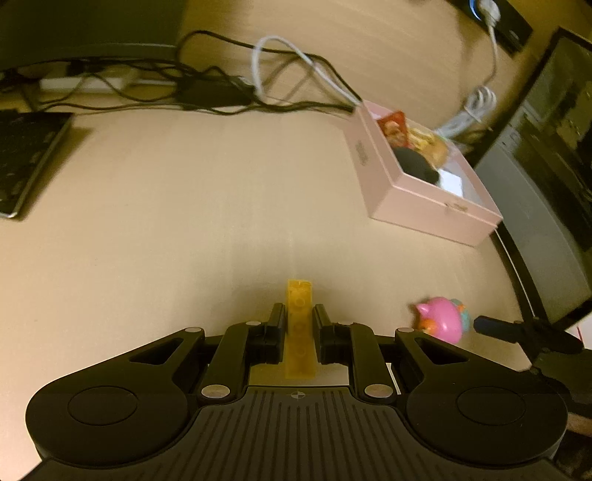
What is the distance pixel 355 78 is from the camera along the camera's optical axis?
1.257ft

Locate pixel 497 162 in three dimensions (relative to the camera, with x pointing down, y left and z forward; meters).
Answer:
(-0.148, -0.349, 0.375)

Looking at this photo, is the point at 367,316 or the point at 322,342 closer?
the point at 322,342

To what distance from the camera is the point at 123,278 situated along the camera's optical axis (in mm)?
171

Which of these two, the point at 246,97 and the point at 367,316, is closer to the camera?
the point at 367,316

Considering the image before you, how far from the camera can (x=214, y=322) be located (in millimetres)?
177

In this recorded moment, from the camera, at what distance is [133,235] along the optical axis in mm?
193

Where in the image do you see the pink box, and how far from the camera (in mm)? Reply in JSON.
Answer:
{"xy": [425, 192], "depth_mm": 269}

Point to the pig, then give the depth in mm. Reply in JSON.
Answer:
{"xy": [442, 318], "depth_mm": 204}

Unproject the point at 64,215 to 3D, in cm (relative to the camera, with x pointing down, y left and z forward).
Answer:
(-2.8, 19.6, 17.6)

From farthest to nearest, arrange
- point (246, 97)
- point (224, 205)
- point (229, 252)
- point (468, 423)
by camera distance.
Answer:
point (246, 97) > point (224, 205) > point (229, 252) > point (468, 423)

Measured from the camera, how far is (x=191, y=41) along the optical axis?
308mm

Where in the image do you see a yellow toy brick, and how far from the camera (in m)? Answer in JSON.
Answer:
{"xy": [299, 326], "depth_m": 0.139}

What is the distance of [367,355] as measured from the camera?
79mm

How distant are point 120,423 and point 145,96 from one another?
0.406 meters

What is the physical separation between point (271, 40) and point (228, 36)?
0.065 metres

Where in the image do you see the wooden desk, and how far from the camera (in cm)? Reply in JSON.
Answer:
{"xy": [184, 221], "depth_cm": 21.7}

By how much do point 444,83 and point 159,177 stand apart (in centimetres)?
47.3

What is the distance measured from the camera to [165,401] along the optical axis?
0.054 m

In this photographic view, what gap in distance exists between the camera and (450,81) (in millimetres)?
373

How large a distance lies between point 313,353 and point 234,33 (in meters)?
0.417
